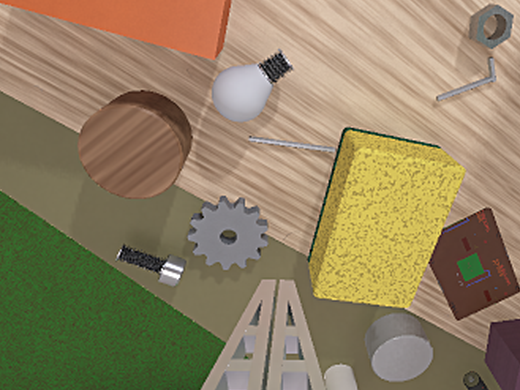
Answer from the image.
How far is the bulb from the end of the gripper fingers? Tell me briefly. Looks like 12.4 cm.
After a 8.4 cm push forward along its pointing axis, is the end effector still shy of the sponge at (381, 218)? Answer yes or no. yes
How far back from the lens is the cylinder at (136, 144)? Tell me briefly. It's roughly 20.5 cm from the lens.
